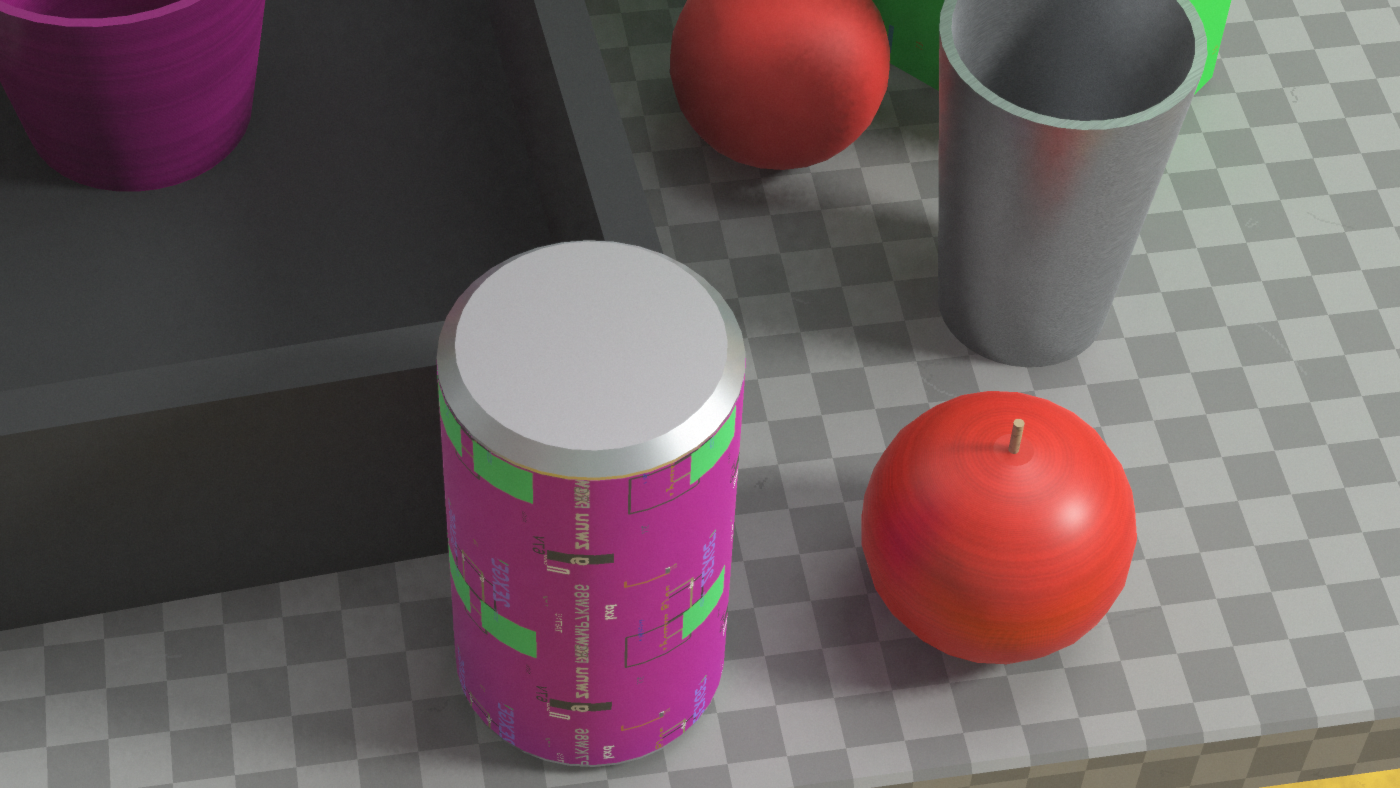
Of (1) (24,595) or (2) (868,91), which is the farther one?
(2) (868,91)

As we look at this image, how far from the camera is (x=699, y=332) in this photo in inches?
22.93

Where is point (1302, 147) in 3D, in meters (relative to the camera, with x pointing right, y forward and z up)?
(0.176, 0.795, 0.072)

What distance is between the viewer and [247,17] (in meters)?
0.73

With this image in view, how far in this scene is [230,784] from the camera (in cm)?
64.9

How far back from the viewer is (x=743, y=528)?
0.70 metres

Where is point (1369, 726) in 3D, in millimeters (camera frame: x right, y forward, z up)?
(166, 675, -82)

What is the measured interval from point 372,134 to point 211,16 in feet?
0.26

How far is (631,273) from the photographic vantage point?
1.943 ft

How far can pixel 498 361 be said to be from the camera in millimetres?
575

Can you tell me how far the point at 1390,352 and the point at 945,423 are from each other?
0.532 ft

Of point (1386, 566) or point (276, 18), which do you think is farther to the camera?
point (276, 18)

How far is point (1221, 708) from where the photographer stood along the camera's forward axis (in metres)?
0.67

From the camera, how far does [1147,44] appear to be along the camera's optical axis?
700 millimetres

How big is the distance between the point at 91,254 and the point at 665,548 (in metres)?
0.24

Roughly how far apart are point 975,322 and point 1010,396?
74mm
